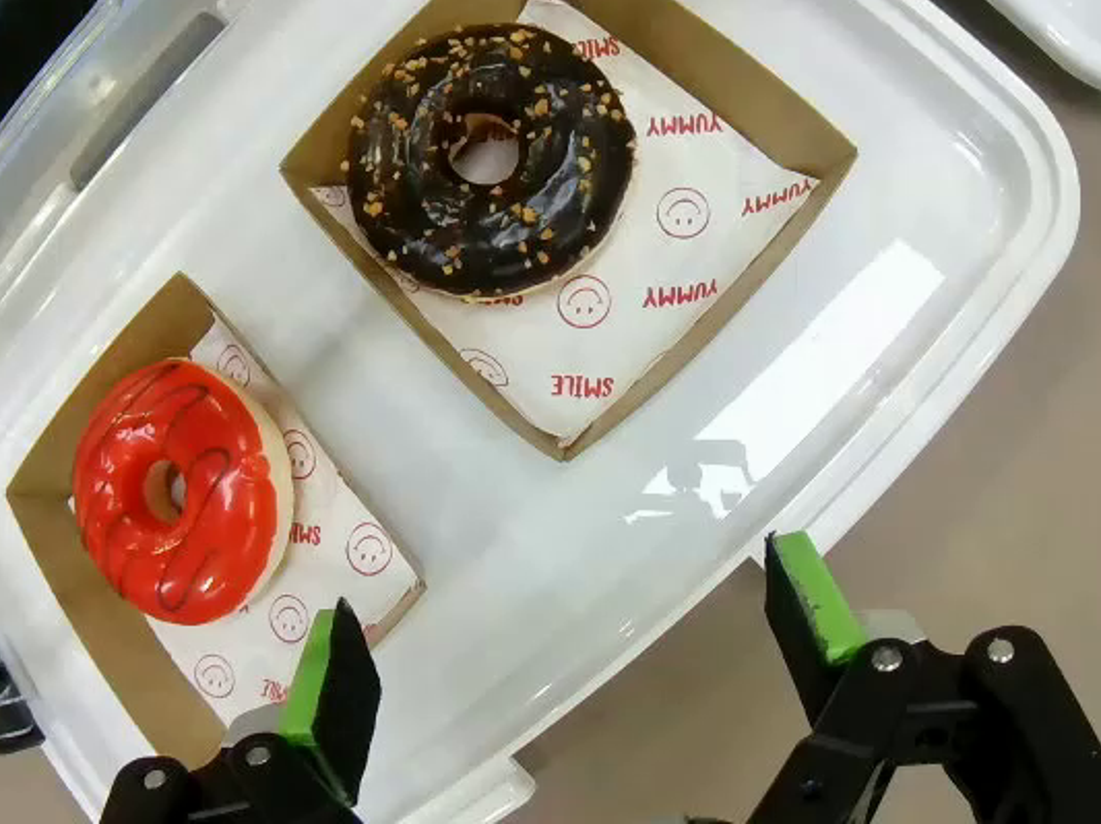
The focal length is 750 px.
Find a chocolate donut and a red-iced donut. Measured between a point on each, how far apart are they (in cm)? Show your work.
Chocolate donut: at (482, 81), depth ≈ 23.8 cm
Red-iced donut: at (189, 566), depth ≈ 22.8 cm
Gap across the image ≈ 18.7 cm
Depth gap = 23.8 − 22.8 = 1.0 cm
Total distance = √(gap across the image² + depth gap²) = √(18.7² + 1.0²) = 18.7 cm
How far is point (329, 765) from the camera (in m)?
0.093
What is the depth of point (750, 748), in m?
0.218
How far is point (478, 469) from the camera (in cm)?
24.4
